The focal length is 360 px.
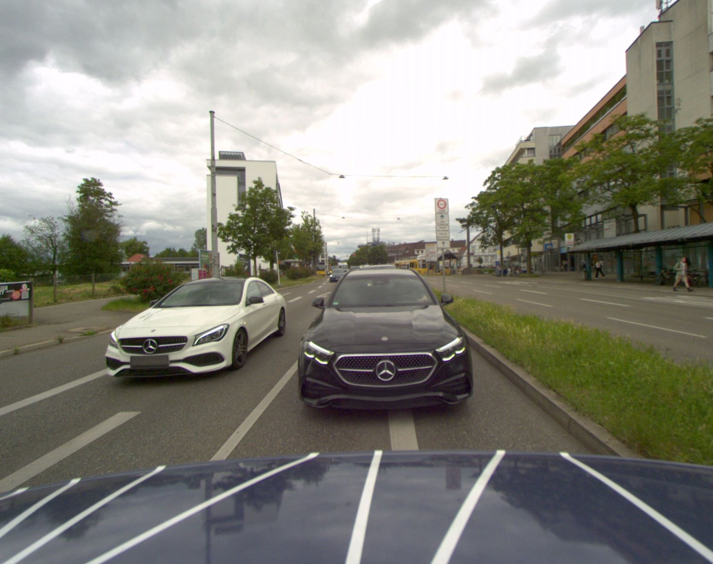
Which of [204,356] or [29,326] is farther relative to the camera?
[29,326]

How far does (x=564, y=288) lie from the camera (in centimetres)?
2420

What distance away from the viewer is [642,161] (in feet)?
82.5

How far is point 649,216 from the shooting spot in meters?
34.0

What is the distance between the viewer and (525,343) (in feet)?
17.6

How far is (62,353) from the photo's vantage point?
8.43 metres

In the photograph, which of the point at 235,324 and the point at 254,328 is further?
the point at 254,328

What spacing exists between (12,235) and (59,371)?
160ft

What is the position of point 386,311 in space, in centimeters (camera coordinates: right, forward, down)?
(51, 584, 47)

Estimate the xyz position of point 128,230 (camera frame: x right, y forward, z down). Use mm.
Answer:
(-30608, 50976, -7091)

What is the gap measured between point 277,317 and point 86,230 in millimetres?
53665

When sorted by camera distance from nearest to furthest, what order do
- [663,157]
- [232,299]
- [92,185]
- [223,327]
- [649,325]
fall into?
[223,327]
[232,299]
[649,325]
[663,157]
[92,185]

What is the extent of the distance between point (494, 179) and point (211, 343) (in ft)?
138

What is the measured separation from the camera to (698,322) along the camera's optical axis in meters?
10.1

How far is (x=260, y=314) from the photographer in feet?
23.2

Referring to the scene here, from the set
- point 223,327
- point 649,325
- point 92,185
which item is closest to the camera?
point 223,327

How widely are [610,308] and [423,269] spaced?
200 ft

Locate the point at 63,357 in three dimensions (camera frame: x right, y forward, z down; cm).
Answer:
(-601, 797, 155)

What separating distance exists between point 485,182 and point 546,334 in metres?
37.5

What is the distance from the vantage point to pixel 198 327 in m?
5.55

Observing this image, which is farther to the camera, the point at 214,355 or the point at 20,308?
the point at 20,308

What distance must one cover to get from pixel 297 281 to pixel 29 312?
28658 millimetres

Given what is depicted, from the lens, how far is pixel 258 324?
22.4ft
